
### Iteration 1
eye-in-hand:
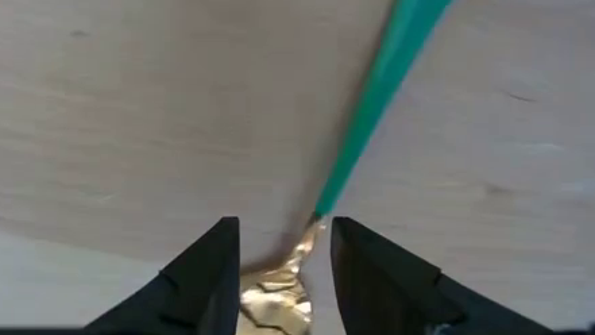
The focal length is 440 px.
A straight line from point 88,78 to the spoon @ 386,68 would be 3.0 inches long.
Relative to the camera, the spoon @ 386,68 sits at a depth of 4.5 inches.
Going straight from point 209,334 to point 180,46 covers 2.8 inches.

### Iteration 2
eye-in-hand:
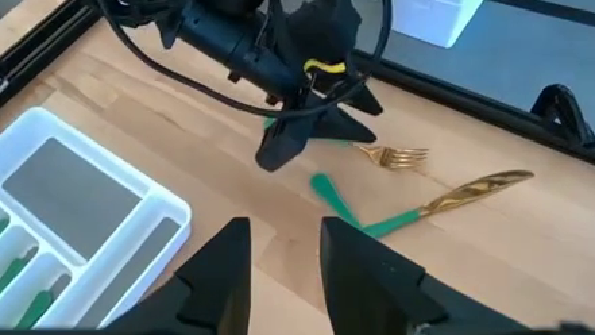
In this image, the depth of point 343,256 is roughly 3.6 inches.
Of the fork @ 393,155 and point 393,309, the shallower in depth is point 393,309.
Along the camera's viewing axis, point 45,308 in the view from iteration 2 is 17.8 inches out.

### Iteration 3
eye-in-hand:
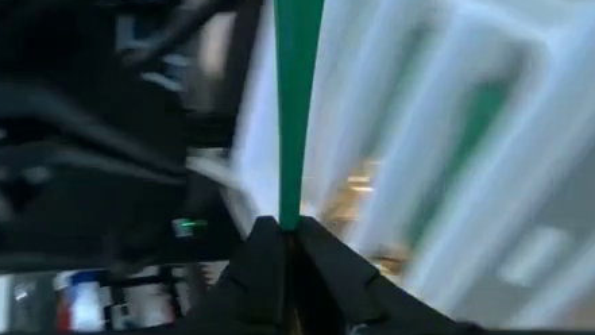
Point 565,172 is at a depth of 8.8 inches.
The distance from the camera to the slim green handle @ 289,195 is 3.7 inches.

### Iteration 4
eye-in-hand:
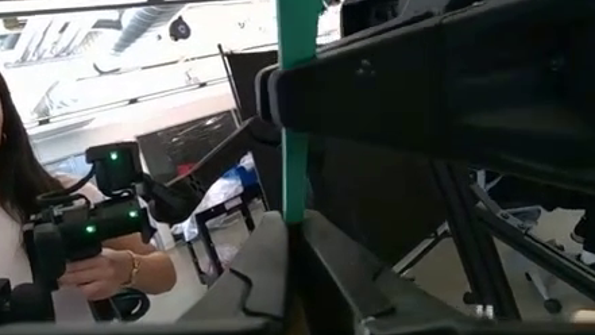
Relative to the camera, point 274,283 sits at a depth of 2.7 inches.
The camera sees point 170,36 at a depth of 141.8 inches.

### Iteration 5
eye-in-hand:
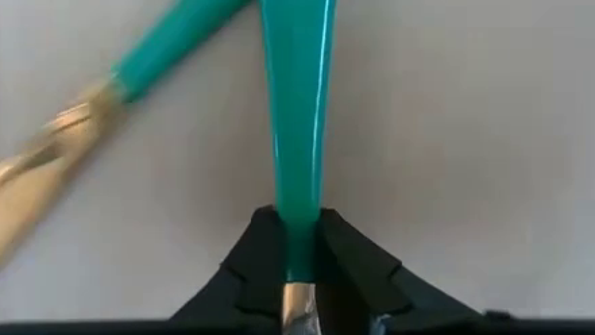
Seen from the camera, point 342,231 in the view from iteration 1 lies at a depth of 4.0 inches.
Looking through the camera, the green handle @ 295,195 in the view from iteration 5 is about 3.8 inches away.
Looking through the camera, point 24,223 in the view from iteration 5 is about 4.3 inches away.
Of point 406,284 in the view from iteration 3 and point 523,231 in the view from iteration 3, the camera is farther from point 406,284 in the view from iteration 3.
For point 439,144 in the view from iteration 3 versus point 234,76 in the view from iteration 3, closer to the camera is point 439,144 in the view from iteration 3.
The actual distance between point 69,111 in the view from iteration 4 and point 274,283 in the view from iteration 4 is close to 145.6 inches.
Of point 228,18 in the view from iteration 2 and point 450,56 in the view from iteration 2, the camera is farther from point 450,56 in the view from iteration 2.
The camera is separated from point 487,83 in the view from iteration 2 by 63.5 inches.
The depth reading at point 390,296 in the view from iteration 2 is 2.7 inches.
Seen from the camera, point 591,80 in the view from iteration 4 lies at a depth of 4.0 inches.
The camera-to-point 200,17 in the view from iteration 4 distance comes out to 144.0 inches.
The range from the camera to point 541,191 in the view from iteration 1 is 5.5 inches.
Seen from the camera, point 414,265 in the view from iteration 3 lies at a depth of 11.6 inches.
